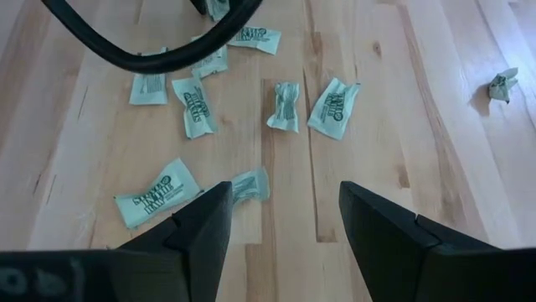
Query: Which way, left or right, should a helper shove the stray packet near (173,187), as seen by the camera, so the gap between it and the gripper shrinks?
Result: right
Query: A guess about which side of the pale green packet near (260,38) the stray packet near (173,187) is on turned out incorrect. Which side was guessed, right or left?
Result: right
